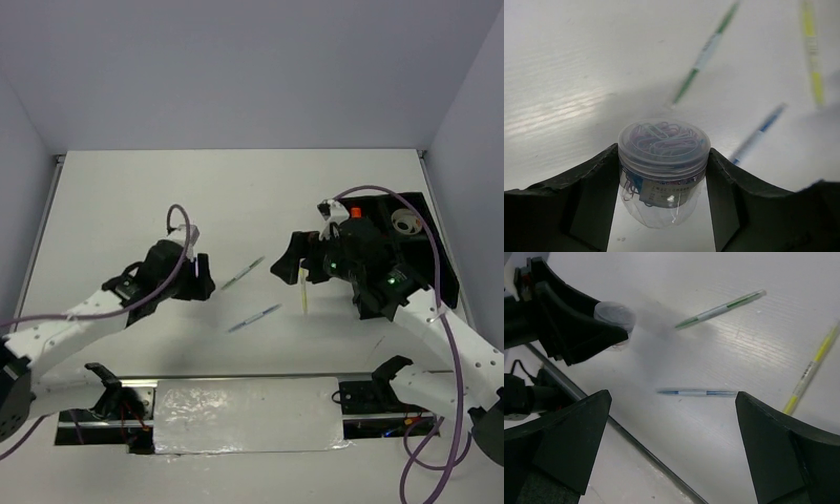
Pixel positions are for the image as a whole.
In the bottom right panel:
**Question:** How far is the metal rail at (642, 450) from where the fingertips are, in cm? Digits only.
**Answer:** 28.0

